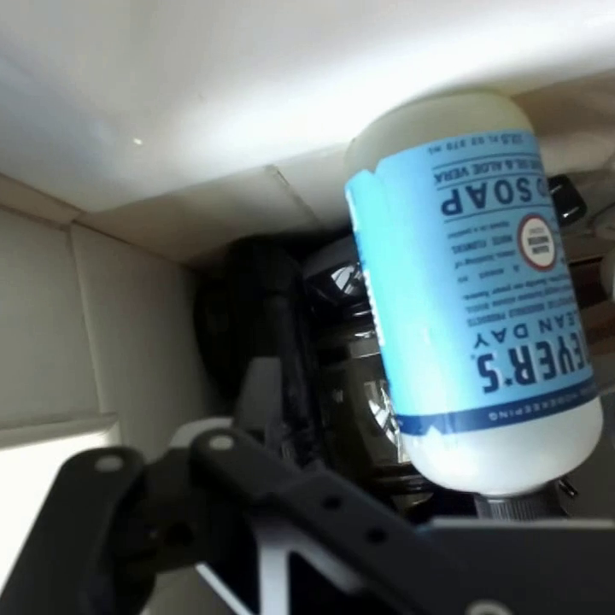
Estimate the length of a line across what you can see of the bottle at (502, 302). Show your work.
True span ≈ 6.4 cm
Opposite edges: (376, 330), (573, 287)
Apparent span = √((573 - 376)² + (330 - 287)²) = 202 px
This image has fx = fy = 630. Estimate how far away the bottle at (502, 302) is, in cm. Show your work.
Depth = focal length · true span / apparent span = 630 · 6.4 / 202 = 20.0 cm
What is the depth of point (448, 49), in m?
0.178
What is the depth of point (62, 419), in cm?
21.9
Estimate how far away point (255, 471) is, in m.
0.103
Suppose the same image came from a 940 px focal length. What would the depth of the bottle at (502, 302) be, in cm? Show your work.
Depth = focal length · true span / apparent span = 940 · 6.4 / 202 = 29.8 cm
